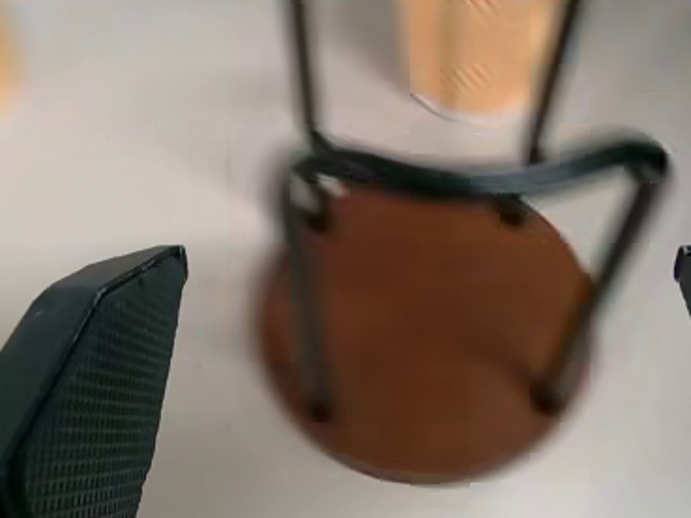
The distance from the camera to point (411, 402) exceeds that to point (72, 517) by 146 mm.
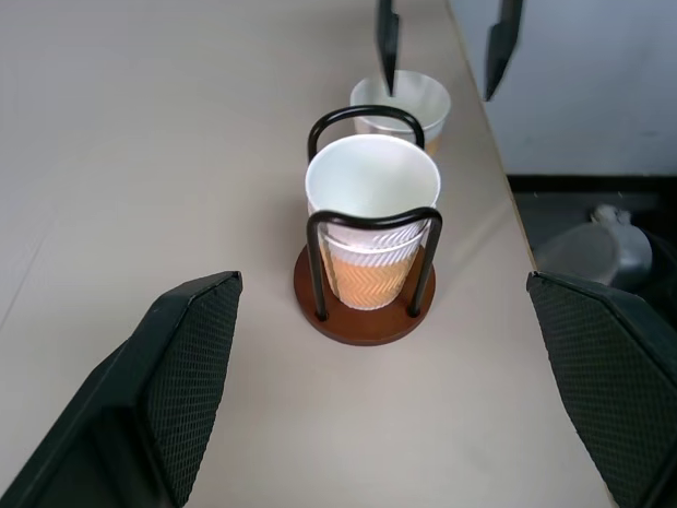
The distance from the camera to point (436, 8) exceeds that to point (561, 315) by 449 mm.
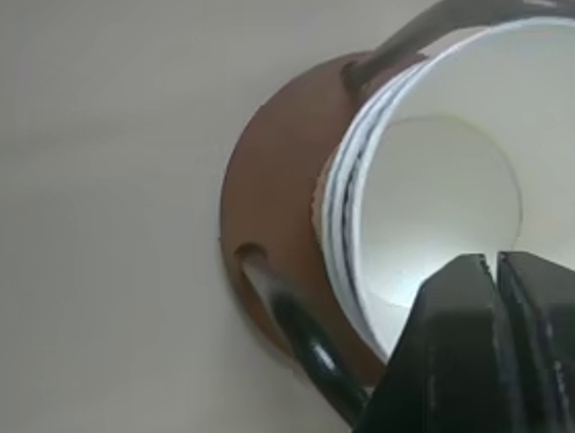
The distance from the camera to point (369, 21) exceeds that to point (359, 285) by 93 mm.
